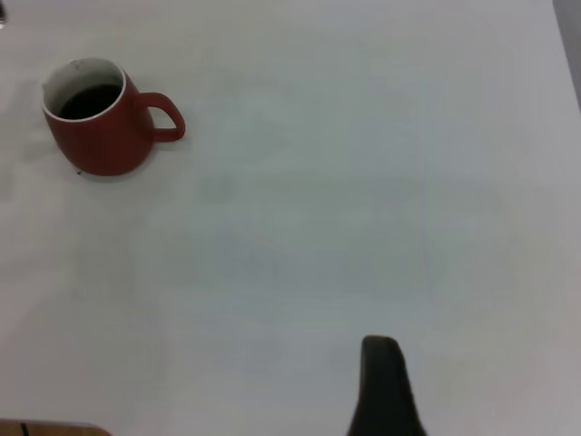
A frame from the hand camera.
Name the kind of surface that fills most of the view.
A pale, smooth tabletop
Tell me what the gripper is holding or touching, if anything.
The gripper doesn't appear to be holding or touching anything.
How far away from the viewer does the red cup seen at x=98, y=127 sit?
50.5 cm
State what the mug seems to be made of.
The mug seems to be made of glazed ceramic.
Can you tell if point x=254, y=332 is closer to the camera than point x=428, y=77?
yes
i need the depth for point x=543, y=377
45.9 cm
